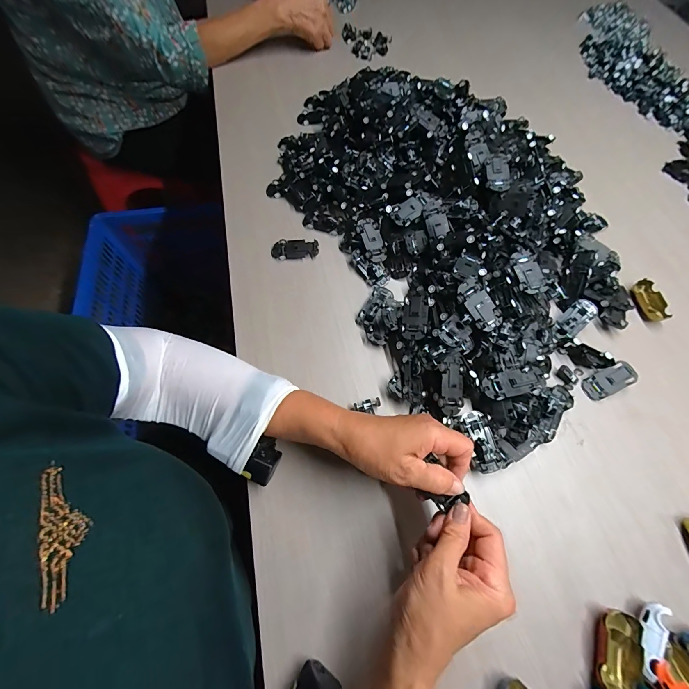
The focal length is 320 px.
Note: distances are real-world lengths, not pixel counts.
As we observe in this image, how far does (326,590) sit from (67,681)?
0.690ft

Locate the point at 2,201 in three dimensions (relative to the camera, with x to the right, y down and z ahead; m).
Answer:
(-1.211, -0.507, 1.157)

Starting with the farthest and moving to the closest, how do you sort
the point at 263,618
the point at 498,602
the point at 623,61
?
the point at 623,61 → the point at 263,618 → the point at 498,602

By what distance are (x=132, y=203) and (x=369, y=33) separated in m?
0.86

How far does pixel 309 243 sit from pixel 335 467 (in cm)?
30.4

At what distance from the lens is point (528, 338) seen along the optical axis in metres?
0.40

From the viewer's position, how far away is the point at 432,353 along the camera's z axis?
37.4 centimetres

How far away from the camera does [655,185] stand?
561 mm

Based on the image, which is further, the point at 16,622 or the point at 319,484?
the point at 319,484

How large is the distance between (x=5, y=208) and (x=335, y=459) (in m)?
1.58

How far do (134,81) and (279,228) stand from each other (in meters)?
0.75

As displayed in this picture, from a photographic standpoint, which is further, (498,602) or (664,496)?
(664,496)

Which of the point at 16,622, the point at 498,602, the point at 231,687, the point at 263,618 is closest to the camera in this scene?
the point at 16,622

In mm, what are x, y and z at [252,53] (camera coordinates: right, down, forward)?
(-204, -648, 712)

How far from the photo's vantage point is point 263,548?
32.3 cm

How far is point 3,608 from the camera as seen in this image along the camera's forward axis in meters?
0.14

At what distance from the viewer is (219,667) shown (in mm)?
197

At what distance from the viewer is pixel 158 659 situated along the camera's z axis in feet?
0.57

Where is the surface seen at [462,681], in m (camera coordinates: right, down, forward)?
(0.107, 0.304, 0.293)

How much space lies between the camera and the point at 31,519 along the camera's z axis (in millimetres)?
161

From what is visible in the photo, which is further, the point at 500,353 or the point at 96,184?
the point at 96,184

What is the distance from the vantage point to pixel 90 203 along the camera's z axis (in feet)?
3.50

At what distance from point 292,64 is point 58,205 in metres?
0.97
